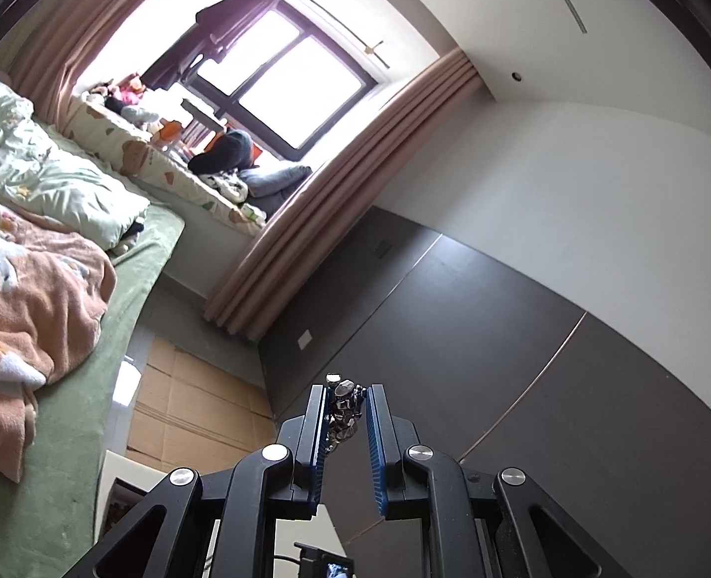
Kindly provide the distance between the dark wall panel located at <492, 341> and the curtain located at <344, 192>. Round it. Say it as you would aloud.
One hundred fifteen centimetres.
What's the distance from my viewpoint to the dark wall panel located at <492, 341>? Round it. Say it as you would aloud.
Eighty-eight centimetres.
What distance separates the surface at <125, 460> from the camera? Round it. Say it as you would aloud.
Thirty centimetres.
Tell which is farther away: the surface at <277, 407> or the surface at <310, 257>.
The surface at <310, 257>.
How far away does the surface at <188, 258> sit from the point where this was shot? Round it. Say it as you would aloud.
One hundred sixty centimetres.
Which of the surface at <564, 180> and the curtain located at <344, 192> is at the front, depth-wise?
The surface at <564, 180>.
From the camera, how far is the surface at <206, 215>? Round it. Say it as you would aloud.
One hundred fifty-four centimetres.
